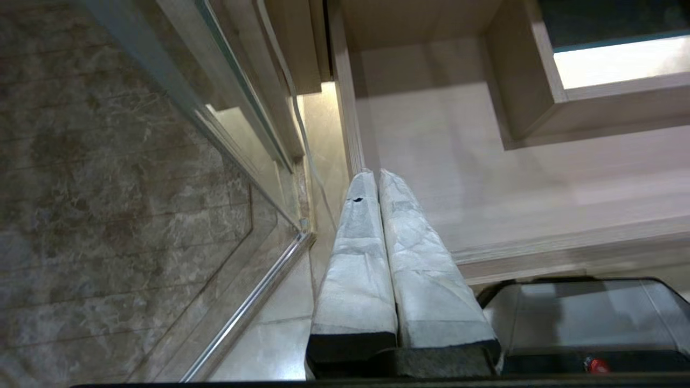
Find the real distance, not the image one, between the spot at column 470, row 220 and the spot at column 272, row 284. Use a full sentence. The direct distance between the spot at column 470, row 220 and the spot at column 272, row 284 works out to 0.418 m.
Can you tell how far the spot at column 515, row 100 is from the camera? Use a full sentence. Looking through the camera, the spot at column 515, row 100 is about 0.522 m away.
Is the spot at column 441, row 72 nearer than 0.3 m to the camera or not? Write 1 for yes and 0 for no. 0
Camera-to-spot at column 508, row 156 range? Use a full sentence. The range from the camera to the spot at column 508, row 156 is 0.549 m.
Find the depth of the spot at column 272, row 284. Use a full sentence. Looking through the camera, the spot at column 272, row 284 is about 0.727 m away.
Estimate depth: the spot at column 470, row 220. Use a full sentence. Seen from the camera, the spot at column 470, row 220 lies at a depth of 0.527 m.
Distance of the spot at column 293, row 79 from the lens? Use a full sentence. As far as I can tell, the spot at column 293, row 79 is 0.590 m from the camera.
